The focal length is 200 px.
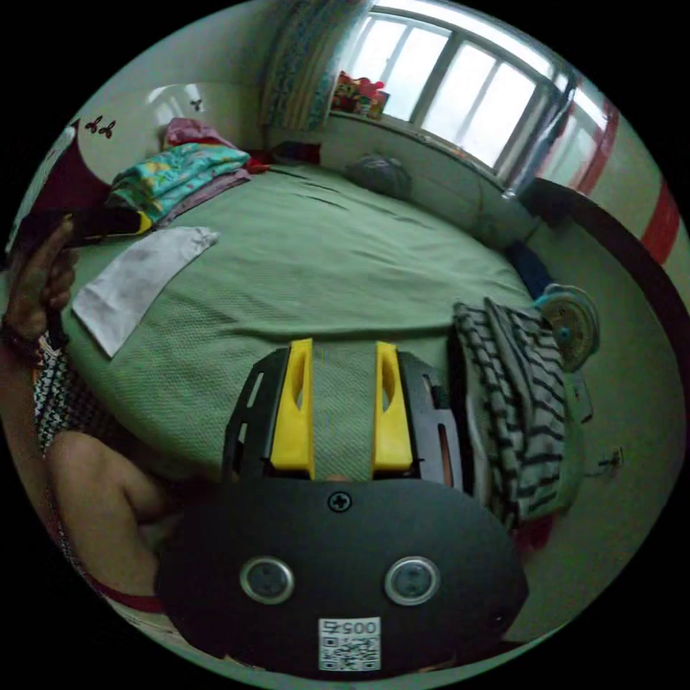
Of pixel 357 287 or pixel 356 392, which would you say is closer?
pixel 356 392

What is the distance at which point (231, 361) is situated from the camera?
276mm

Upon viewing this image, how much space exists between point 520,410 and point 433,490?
0.779 feet

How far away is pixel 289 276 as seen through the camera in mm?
387

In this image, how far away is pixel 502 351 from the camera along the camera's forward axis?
24.4 cm

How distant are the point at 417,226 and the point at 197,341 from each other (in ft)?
3.162

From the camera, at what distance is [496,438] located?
18.7 centimetres

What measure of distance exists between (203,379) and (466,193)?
5.496ft

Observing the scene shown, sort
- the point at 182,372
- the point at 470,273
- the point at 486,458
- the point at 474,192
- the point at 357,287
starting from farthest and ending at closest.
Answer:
the point at 474,192, the point at 470,273, the point at 357,287, the point at 182,372, the point at 486,458

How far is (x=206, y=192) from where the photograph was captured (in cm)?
49.9

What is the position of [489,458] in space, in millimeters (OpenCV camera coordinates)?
(172, 129, 184)

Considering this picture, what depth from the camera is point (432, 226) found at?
887 millimetres

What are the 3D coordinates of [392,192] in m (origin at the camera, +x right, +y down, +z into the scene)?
(0.284, -0.950, 0.987)

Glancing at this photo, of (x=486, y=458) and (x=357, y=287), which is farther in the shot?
(x=357, y=287)

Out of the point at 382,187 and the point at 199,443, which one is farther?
the point at 382,187

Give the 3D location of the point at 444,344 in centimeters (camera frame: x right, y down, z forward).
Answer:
(21.1, -1.2, 40.2)

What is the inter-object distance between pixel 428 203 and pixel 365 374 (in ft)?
4.681

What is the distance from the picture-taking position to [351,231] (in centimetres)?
56.5

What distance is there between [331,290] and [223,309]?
0.210 metres

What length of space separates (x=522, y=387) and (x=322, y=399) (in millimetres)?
275

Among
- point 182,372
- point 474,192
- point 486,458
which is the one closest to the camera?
point 486,458

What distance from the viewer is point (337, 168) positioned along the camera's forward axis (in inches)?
40.76

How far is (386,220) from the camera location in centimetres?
73.0
